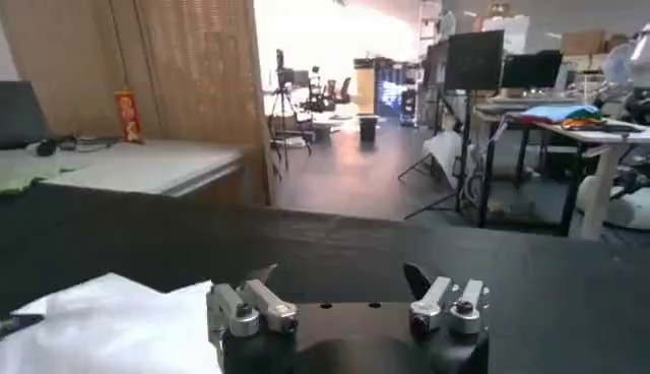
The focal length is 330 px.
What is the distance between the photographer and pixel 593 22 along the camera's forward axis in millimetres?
5711

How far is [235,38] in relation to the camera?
1320 mm

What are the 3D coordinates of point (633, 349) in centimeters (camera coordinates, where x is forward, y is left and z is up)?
(31.2, -29.1, -15.0)

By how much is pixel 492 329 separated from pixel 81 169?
1218 mm

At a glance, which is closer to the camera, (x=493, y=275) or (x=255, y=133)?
(x=493, y=275)

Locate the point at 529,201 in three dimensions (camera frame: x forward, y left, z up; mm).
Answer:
(2982, -1836, -93)

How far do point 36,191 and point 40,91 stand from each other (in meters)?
0.922

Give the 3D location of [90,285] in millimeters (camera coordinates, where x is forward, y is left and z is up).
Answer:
(433, 313, -124)

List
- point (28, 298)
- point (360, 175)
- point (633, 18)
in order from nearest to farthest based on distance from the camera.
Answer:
point (28, 298) → point (360, 175) → point (633, 18)

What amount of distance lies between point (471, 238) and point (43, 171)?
3.928ft

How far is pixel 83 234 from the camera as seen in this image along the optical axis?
59.2cm

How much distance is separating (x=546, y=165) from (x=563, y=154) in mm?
194

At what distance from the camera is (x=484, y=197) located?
230.8 cm

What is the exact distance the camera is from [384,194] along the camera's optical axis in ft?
10.578

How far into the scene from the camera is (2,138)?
133.9cm

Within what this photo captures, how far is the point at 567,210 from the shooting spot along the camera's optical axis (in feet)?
7.450

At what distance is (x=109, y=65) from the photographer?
5.159 feet

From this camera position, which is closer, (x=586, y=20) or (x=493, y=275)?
(x=493, y=275)

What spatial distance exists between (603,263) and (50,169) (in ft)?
4.520

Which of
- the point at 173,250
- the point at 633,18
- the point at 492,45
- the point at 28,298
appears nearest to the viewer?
the point at 28,298

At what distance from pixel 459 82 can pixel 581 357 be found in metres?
2.184

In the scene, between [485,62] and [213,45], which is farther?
[485,62]

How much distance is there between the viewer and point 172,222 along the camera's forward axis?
638mm
